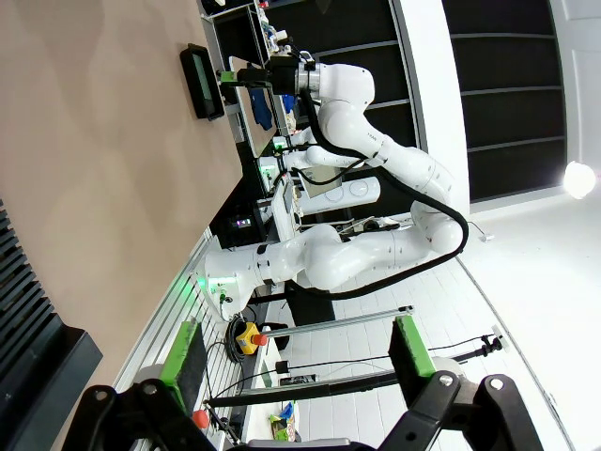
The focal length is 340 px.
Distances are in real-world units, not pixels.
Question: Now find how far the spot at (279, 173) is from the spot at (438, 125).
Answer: They're about 3.28 m apart.

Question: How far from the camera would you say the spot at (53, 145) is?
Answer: Depth: 0.27 m.

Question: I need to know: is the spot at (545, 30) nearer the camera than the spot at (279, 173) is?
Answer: No

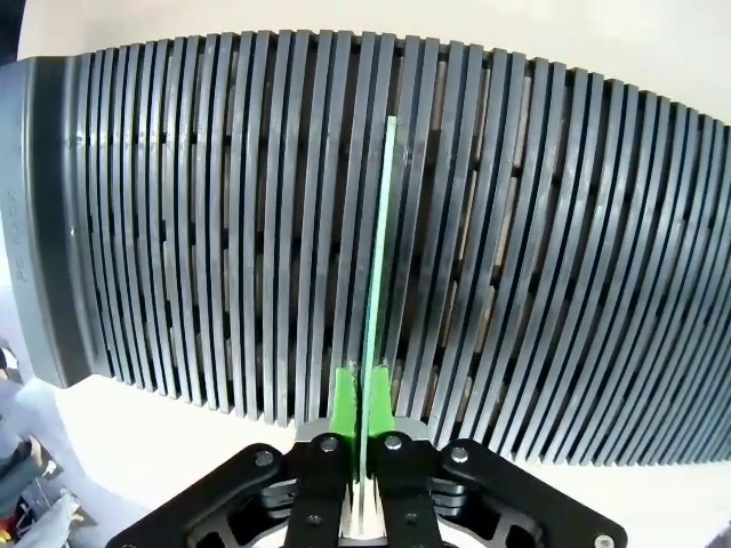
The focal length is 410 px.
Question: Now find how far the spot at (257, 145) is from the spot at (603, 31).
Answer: They're about 0.16 m apart.

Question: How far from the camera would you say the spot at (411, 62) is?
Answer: Depth: 0.14 m.

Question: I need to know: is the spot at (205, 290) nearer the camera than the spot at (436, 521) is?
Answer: No

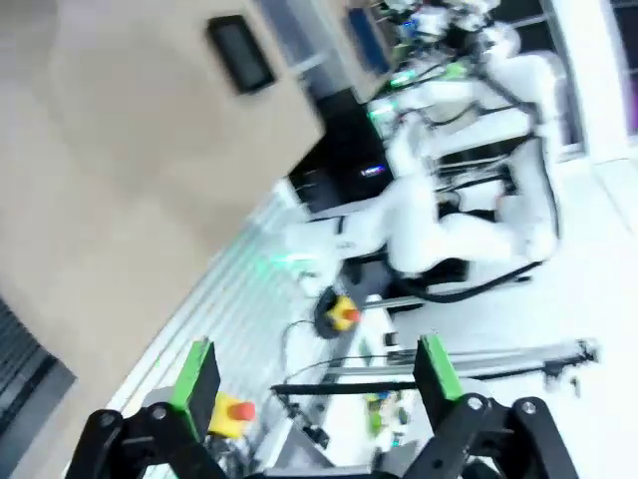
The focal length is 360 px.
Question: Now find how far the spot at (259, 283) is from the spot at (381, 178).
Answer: They're about 2.01 m apart.

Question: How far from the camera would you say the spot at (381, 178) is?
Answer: Depth: 2.67 m.

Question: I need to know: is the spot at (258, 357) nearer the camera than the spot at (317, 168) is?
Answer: Yes

